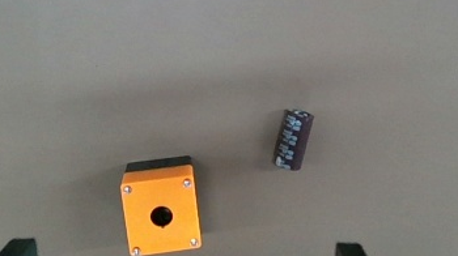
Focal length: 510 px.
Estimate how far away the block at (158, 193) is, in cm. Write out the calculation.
Real size ~ 9.3 cm
Opposite edges: (154, 161), (166, 253)
Size in the image = sqrt((166 - 154)**2 + (253 - 161)**2) = 93 px
Depth = focal length * real size / size in the image = 510 * 9.3 / 93 = 51.0 cm
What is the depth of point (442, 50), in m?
0.56
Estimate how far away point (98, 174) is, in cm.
55.0
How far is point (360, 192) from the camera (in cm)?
58.2
